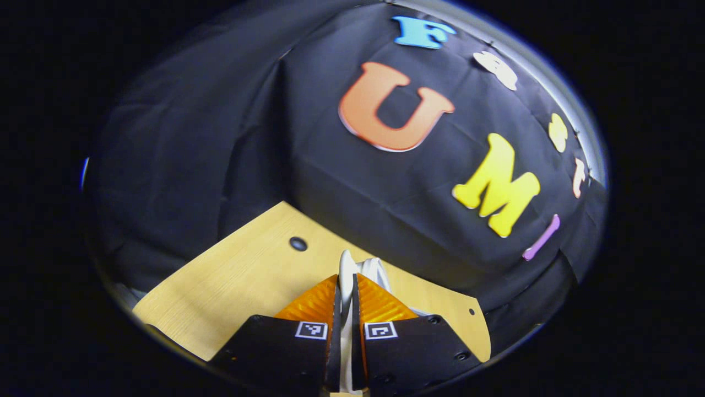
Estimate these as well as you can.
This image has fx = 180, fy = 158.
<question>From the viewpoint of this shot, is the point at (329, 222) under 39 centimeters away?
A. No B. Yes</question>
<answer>A</answer>
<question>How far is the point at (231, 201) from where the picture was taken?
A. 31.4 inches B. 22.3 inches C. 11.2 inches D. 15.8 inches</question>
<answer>B</answer>
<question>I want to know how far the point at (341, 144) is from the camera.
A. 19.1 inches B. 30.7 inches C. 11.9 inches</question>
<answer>A</answer>
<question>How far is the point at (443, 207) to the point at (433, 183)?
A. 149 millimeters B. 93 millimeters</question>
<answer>B</answer>
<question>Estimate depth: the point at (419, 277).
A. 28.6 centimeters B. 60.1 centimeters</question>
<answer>B</answer>
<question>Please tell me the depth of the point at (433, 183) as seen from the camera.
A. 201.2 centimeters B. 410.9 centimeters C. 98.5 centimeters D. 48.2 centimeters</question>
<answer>D</answer>
